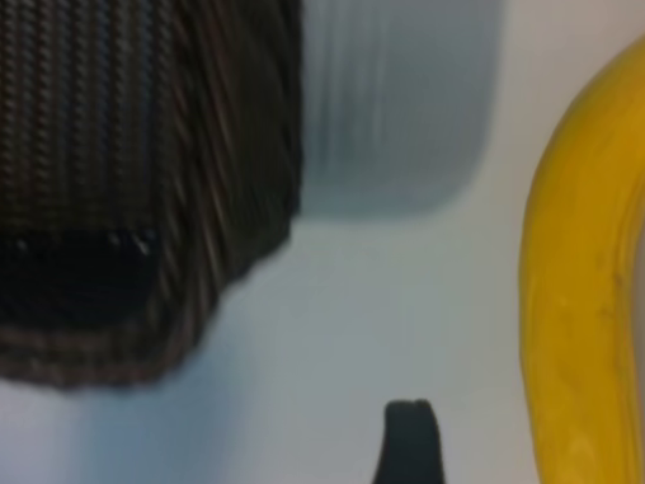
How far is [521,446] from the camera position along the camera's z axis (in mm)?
248

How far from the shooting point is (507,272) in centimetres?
26.1

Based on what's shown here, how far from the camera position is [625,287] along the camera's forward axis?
9.27 inches

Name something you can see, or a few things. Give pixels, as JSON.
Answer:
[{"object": "banana", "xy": [580, 322]}]

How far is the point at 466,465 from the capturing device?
0.256 m
